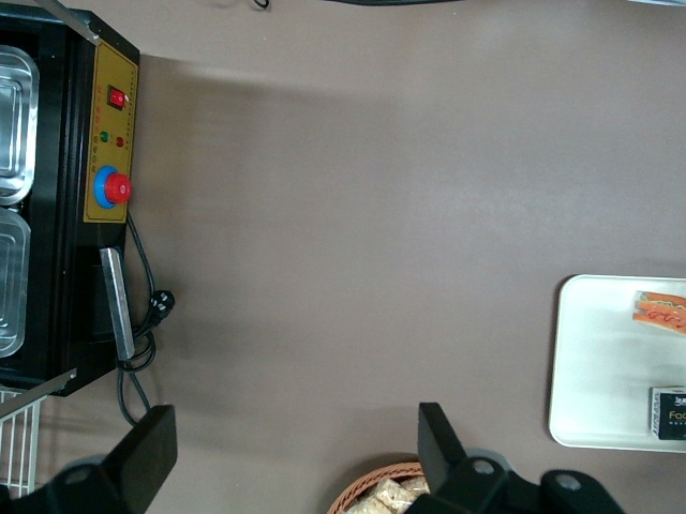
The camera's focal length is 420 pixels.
In three-dimensional space, how far apart are the tray seen at <600, 364> and the surface at <332, 360>? Use m. Leave out the unit.

0.392

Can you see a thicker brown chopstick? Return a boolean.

False

What's the distance from my viewpoint to the small black packet? Use m. Leave out the unit.

0.585

i need the depth for the sandwich
Use m. Leave out the unit.

0.559

